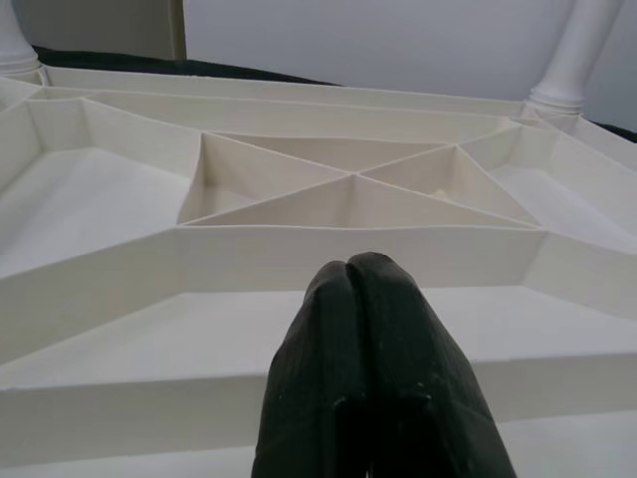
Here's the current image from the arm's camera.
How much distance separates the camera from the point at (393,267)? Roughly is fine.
~8 cm
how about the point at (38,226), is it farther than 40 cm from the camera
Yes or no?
no
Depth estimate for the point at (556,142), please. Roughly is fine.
~29 cm
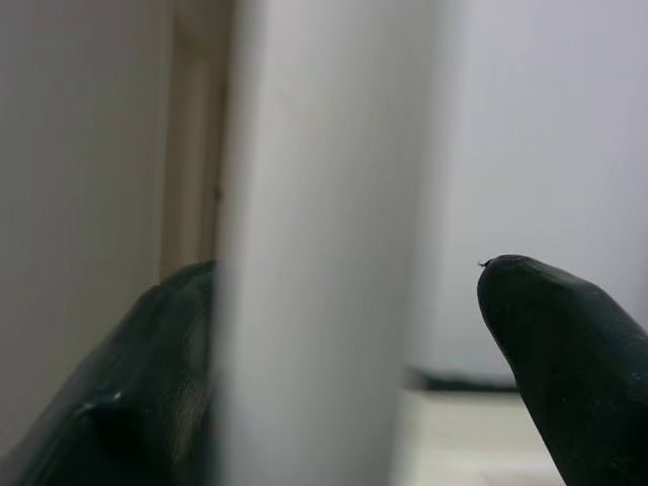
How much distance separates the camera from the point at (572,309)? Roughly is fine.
~7 cm
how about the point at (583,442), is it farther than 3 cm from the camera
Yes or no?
yes
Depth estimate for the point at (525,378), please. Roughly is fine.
~8 cm
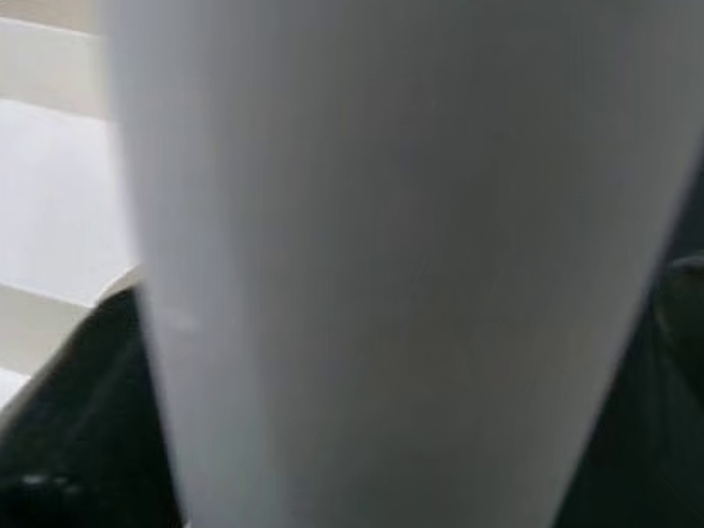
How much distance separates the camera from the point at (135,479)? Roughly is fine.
~7 cm
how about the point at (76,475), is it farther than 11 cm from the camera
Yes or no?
no
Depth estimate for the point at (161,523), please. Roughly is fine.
~7 cm
